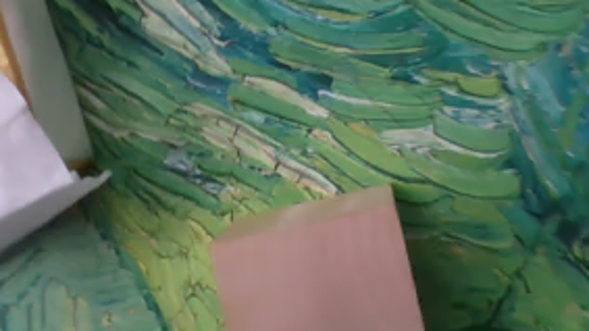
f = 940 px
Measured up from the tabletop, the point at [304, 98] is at 0 mm.
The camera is 350 mm above the tabletop.
